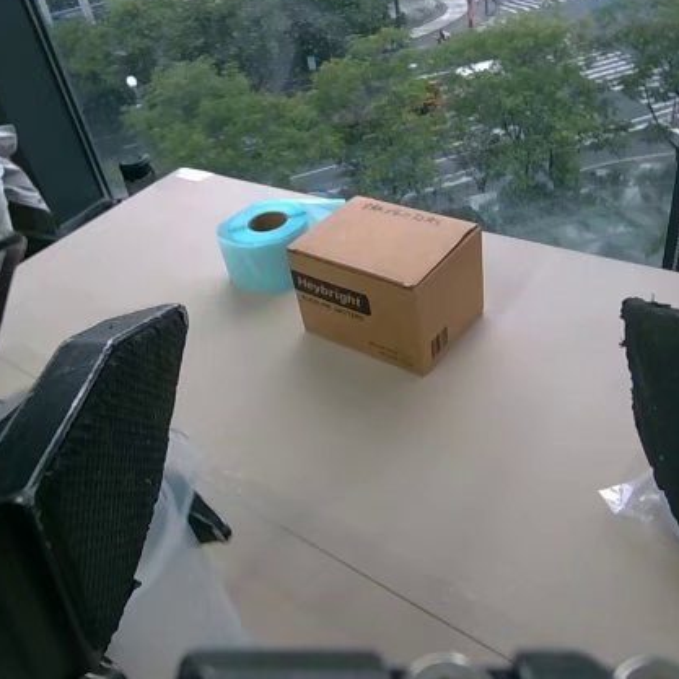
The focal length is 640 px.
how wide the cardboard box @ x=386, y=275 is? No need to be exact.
It's about 6 inches across.
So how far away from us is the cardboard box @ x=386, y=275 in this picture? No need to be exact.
Close to 18 inches.
